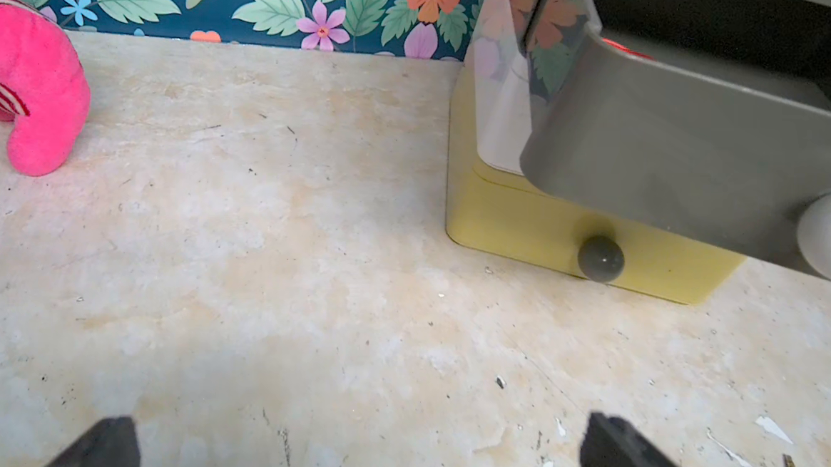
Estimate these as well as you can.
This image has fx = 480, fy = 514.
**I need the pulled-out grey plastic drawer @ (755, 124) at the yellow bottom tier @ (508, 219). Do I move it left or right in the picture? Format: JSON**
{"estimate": "left"}

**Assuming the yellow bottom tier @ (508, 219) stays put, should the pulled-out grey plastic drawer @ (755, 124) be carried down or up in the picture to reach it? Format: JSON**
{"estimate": "down"}

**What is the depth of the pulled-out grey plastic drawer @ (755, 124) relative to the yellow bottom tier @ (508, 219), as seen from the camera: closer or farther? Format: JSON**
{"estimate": "closer"}

